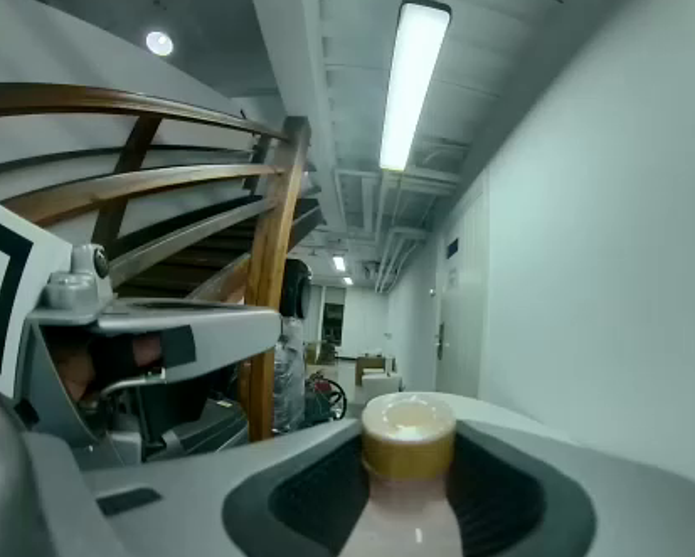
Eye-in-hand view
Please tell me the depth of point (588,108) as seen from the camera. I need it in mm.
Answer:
Roughly 449 mm
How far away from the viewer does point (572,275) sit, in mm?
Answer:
Roughly 531 mm
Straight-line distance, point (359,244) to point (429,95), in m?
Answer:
Roughly 2.138 m
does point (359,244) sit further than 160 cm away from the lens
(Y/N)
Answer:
Y
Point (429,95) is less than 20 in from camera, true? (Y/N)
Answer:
N
